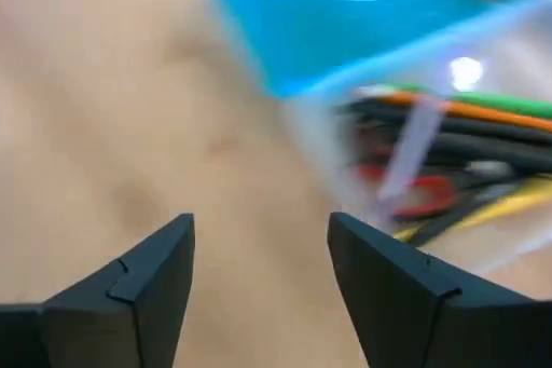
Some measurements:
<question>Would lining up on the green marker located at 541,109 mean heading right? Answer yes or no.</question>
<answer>Yes</answer>
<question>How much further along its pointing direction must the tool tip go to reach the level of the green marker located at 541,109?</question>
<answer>0.14 meters</answer>
